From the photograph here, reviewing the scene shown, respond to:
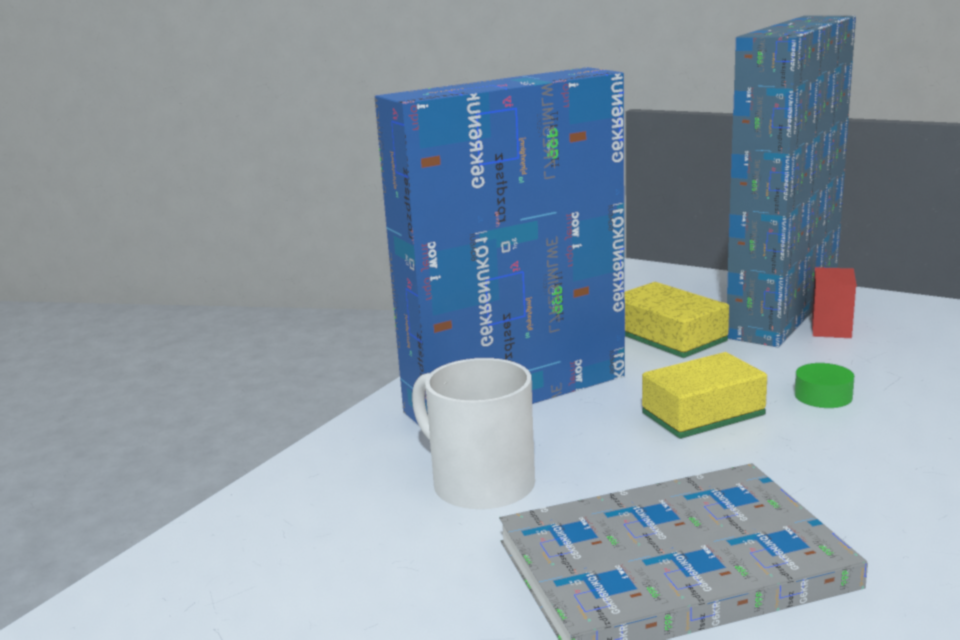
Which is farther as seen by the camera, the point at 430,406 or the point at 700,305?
the point at 700,305

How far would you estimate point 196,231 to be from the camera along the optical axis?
366.8cm

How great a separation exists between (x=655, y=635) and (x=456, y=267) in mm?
354

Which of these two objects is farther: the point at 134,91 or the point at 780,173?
the point at 134,91

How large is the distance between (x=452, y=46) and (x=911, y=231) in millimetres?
2218

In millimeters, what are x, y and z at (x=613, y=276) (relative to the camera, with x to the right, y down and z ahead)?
(122, -40, 930)

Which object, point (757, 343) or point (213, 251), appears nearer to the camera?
point (757, 343)

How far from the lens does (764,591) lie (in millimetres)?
625

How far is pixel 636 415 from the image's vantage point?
89.5 cm

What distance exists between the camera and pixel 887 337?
1.027 m

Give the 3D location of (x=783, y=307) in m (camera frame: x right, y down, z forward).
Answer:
(0.301, -0.012, 1.008)

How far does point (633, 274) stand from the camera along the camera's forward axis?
49.35 inches

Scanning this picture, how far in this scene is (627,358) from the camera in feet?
3.325

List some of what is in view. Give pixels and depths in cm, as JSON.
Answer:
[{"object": "sponge", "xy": [674, 319], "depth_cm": 100.0}]

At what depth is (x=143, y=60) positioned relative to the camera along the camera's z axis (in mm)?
3472

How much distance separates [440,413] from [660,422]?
0.222 m

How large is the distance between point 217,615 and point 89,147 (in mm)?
3317

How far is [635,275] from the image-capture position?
1249 mm
